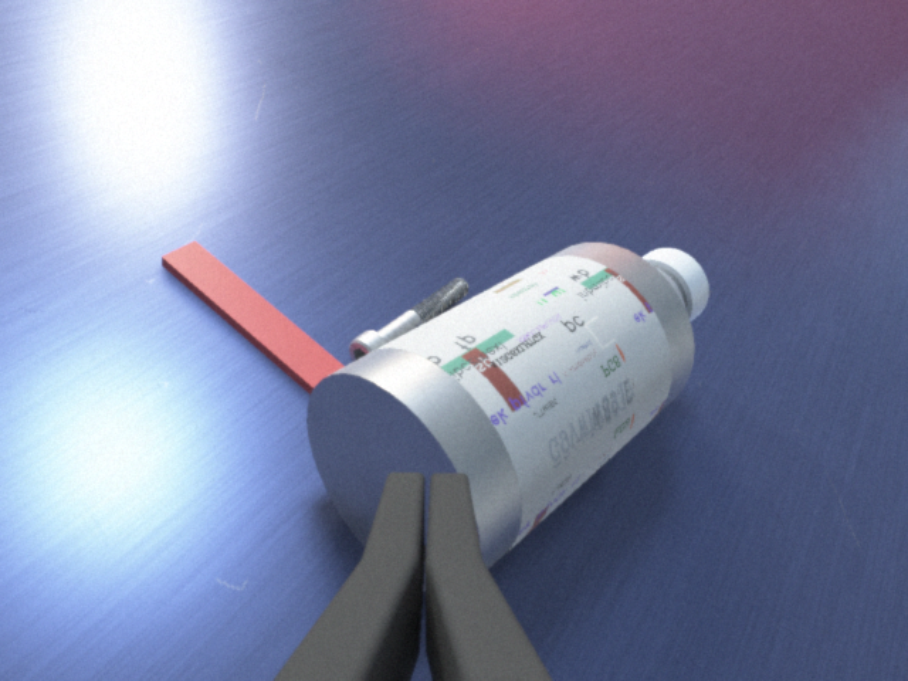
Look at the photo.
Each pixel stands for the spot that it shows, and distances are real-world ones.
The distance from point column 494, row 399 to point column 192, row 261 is 0.133 meters.
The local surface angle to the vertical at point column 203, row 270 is 90°.
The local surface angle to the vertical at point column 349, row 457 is 0°.
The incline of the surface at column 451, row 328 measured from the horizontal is 34°.
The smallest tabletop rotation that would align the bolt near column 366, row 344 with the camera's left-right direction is 52°.
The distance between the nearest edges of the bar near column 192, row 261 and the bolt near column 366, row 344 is 0.006 meters.
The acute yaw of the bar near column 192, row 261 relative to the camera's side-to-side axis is 37°.
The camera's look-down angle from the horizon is 45°.
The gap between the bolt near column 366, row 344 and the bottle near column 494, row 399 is 0.017 meters.
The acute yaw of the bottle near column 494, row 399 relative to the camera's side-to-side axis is 45°.
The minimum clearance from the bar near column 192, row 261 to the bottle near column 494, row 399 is 0.016 meters.
